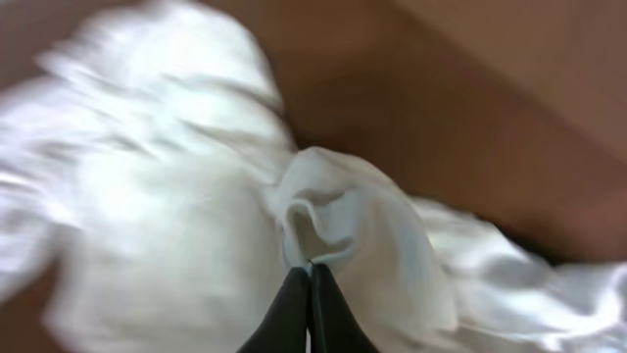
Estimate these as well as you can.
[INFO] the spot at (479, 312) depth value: 15.9 cm
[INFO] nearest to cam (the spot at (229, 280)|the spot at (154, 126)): the spot at (229, 280)
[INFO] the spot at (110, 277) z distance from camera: 19.8 cm
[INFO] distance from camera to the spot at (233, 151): 22.0 cm
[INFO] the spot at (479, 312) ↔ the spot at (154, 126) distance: 24.3 cm
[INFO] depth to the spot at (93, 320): 18.8 cm
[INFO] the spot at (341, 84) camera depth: 23.5 cm
